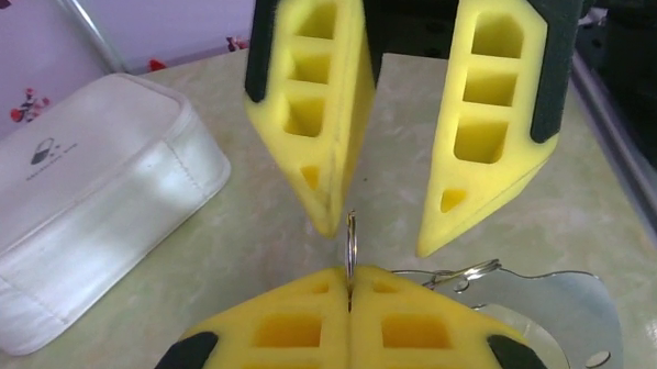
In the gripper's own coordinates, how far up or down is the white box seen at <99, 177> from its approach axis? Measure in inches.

down by 5.7 in

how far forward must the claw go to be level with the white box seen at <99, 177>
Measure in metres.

approximately 0.228 m

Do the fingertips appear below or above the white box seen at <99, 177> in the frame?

below

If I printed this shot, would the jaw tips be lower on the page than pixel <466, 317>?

no

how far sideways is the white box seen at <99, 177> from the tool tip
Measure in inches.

left by 8.5 in

